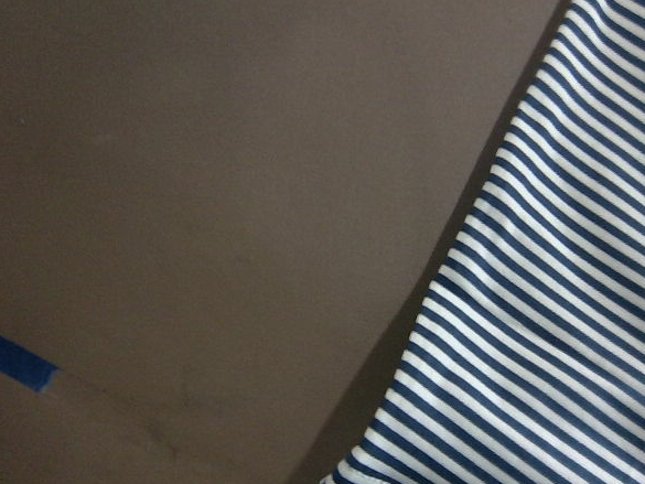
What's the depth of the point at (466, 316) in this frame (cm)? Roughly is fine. 17 cm
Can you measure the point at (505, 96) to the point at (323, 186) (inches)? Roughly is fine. 3 in
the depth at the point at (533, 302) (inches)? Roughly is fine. 7 in
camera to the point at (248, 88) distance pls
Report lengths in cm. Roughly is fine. 18 cm
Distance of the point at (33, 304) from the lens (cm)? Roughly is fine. 17 cm
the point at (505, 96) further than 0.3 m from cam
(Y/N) N
